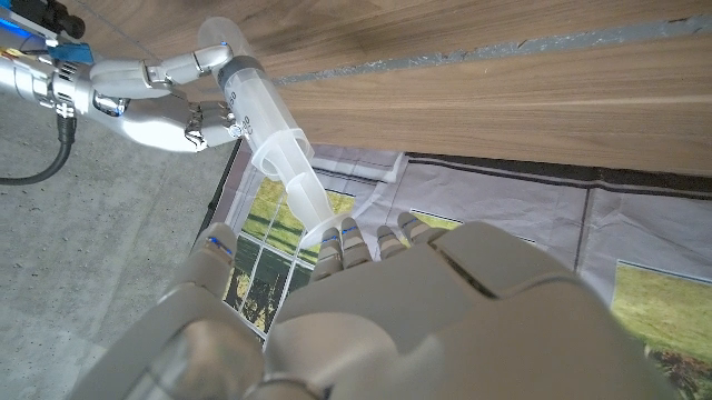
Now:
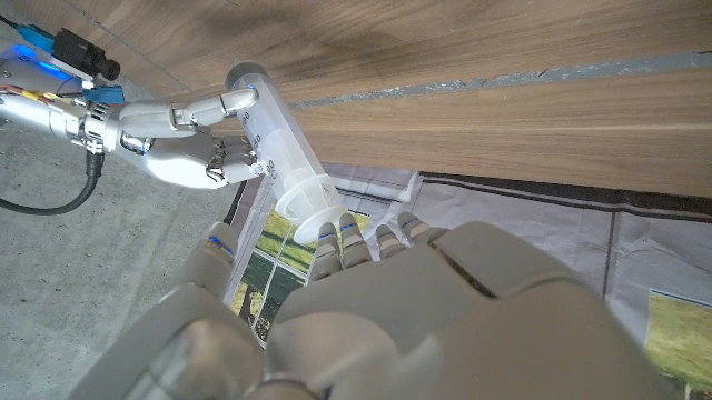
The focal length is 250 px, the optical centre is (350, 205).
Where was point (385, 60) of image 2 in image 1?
[366, 31]
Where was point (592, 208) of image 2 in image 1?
[568, 185]
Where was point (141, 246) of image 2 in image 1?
[122, 230]
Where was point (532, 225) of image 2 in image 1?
[512, 202]
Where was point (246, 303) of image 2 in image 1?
[232, 287]
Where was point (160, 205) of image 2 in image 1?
[141, 188]
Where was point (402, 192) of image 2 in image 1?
[387, 173]
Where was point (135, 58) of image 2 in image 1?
[104, 28]
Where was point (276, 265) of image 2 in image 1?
[263, 247]
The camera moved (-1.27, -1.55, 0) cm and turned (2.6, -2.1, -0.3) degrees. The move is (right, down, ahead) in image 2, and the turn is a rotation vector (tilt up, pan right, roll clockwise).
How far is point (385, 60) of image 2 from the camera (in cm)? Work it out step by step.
In image 1: (366, 31)
Lens distortion: small, but non-square pixels can throw off triangulation
Depth by eye: about 33.3 cm
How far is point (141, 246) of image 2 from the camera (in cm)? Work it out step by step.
In image 1: (122, 230)
Lens distortion: small
Without the rotation = (122, 230) rotated by (-2.6, 2.1, 0.3) degrees = (137, 239)
Disparity in y = 239 - 246 = -7 px, too small to triangulate
Depth by eye: about 79.4 cm
